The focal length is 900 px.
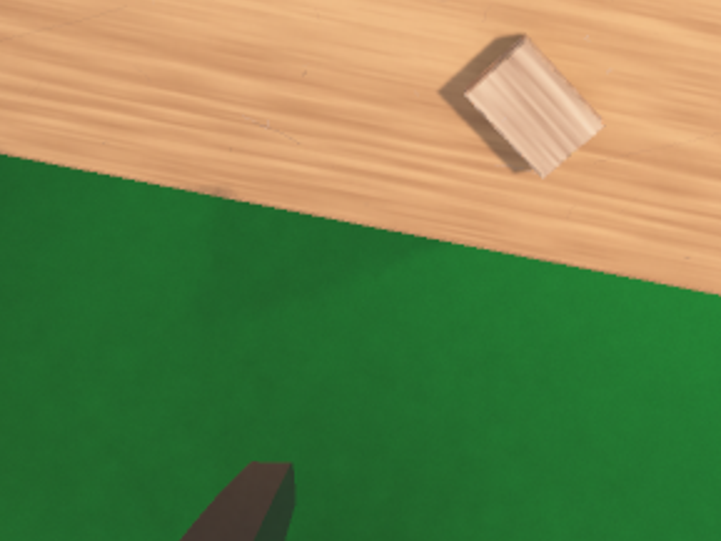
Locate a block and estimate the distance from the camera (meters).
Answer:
[535,105], 0.320 meters

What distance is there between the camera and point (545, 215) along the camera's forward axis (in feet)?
1.157

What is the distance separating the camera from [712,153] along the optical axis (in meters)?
0.331

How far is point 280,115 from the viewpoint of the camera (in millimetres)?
356

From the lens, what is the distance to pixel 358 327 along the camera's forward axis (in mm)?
1203

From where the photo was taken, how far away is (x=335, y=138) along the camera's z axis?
35.5cm

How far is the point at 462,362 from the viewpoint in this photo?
1.197 metres

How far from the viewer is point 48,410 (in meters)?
1.329
